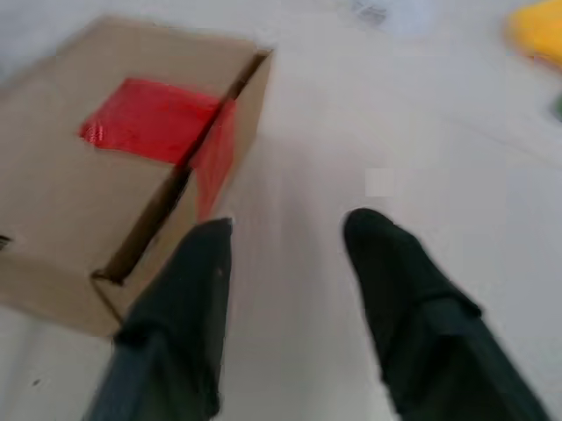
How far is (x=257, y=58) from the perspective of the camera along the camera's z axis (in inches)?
6.14

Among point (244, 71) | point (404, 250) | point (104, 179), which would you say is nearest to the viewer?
point (404, 250)

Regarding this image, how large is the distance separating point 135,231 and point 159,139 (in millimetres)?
38

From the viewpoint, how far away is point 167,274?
0.231 feet

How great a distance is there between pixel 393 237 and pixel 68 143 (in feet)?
0.344

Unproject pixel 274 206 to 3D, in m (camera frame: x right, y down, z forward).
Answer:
(-0.001, -0.002, 0.177)

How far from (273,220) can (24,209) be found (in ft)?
0.333

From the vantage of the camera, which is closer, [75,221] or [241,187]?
[75,221]

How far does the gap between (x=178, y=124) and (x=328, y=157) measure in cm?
10.7

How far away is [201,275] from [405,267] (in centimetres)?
4.1

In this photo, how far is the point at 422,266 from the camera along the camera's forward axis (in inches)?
2.72

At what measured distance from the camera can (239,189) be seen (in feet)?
0.602

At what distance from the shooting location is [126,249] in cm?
8.8

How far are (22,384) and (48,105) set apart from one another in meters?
0.098

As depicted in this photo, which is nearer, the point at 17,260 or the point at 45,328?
the point at 17,260

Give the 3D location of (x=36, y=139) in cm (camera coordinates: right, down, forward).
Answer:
(-7.9, -2.4, 11.3)

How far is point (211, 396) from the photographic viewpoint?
0.234 feet

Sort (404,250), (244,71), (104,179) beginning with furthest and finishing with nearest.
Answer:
1. (244,71)
2. (104,179)
3. (404,250)

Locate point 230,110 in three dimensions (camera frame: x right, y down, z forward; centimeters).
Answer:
(-1.8, -3.9, 13.5)

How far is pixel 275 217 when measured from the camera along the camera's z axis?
0.170 metres

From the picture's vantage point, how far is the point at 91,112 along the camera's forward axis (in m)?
0.123

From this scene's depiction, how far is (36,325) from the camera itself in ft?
0.412
